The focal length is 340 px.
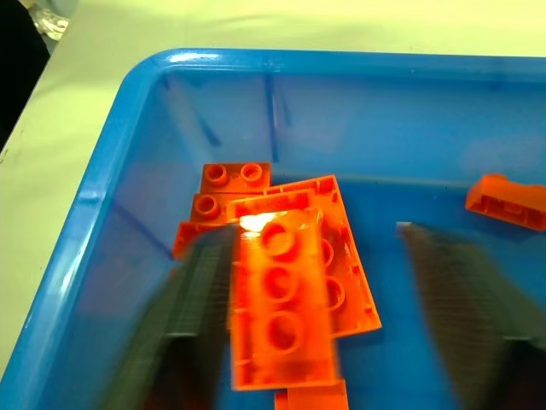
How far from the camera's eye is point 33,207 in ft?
0.532

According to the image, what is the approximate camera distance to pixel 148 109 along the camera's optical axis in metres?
0.115

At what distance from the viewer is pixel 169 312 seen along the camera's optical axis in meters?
0.065

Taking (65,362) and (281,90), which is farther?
(281,90)

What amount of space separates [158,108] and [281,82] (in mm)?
45

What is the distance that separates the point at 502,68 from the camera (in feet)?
0.355

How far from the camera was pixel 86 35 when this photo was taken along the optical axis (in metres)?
0.227

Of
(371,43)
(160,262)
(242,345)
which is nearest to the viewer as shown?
(242,345)

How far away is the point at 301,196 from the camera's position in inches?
5.28

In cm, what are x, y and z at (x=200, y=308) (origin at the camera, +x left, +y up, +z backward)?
(1.3, -2.0, -6.5)

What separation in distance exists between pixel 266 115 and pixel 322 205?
0.138 ft

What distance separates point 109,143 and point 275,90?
0.059 metres

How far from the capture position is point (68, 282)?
86mm

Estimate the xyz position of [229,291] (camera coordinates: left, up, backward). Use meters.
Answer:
(0.010, -0.023, -0.088)

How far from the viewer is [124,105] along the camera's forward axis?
11.2 cm

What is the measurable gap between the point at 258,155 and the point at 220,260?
7.5cm

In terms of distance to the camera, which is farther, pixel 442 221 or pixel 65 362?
pixel 442 221

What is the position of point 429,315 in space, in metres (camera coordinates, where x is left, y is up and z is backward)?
(-0.040, -0.028, -0.084)

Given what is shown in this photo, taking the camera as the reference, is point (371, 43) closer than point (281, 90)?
No

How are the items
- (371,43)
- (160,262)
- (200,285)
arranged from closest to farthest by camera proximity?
1. (200,285)
2. (160,262)
3. (371,43)

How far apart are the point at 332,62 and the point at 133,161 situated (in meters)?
0.074

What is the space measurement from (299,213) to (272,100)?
0.141ft

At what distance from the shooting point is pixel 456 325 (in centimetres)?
7.0
